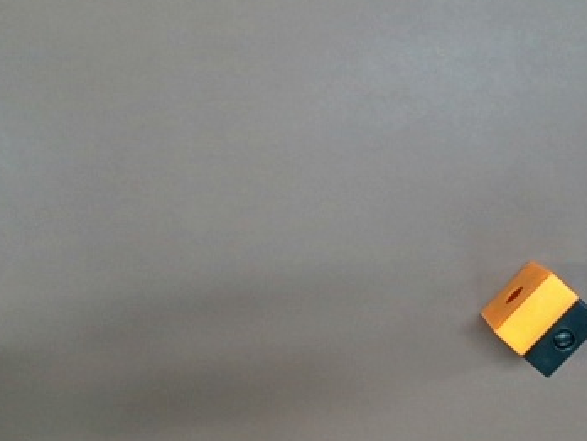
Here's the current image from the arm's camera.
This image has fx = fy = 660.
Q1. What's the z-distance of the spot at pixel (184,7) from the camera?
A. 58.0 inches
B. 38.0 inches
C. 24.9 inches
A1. C

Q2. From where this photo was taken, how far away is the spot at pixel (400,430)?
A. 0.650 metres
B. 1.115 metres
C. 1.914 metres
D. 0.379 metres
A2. A

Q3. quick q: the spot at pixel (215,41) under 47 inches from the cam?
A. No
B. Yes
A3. B

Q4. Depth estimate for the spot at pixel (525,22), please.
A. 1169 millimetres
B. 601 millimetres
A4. B

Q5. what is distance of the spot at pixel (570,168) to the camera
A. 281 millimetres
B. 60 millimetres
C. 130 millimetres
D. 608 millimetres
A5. D

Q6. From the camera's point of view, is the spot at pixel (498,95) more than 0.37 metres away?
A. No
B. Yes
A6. B

